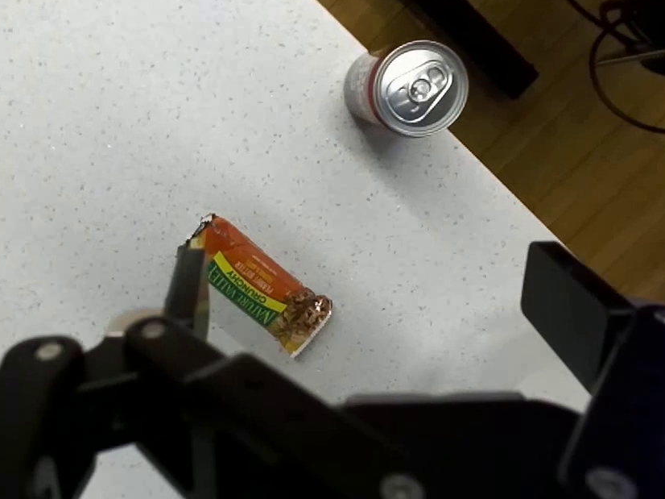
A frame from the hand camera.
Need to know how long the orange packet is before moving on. about 12.1 centimetres
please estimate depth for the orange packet about 43.6 centimetres
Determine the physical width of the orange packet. about 4.3 centimetres
